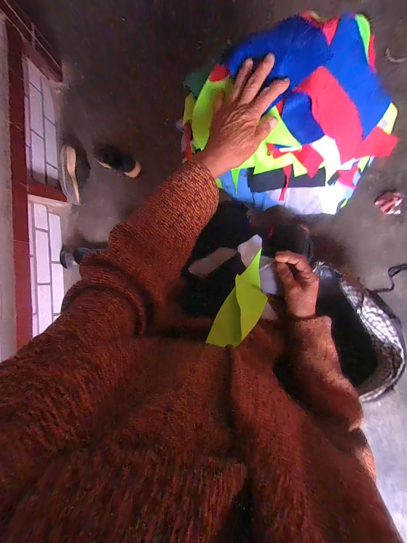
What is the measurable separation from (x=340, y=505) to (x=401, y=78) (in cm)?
147.0

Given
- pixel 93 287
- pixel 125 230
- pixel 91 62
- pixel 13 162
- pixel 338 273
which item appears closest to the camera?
pixel 93 287

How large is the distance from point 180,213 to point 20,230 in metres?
0.830

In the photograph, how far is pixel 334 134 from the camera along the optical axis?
312mm

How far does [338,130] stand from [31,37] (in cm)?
147.1

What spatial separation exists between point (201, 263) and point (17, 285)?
76.0 centimetres

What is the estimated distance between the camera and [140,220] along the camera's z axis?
0.859 feet

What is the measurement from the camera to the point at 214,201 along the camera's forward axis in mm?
301

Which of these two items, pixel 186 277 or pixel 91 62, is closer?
pixel 186 277

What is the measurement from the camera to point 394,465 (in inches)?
28.22

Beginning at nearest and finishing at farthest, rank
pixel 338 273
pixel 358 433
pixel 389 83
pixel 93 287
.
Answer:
pixel 93 287
pixel 358 433
pixel 338 273
pixel 389 83

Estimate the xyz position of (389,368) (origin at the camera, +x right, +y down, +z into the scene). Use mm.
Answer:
(564, 295, 586)

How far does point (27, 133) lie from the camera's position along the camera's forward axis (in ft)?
2.779

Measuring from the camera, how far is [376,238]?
78.6 centimetres

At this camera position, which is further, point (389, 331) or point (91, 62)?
point (91, 62)

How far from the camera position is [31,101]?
2.951 ft

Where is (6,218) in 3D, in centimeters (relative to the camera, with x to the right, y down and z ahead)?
(-74.1, -20.1, 72.4)

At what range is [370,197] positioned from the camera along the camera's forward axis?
78.8 cm

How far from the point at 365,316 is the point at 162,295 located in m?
0.661

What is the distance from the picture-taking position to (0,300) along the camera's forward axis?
70.0cm

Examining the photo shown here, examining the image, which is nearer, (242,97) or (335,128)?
(242,97)

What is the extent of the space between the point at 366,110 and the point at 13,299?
1.115 meters

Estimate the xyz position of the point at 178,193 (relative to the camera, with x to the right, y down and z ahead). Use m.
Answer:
(-0.034, -0.109, 0.267)
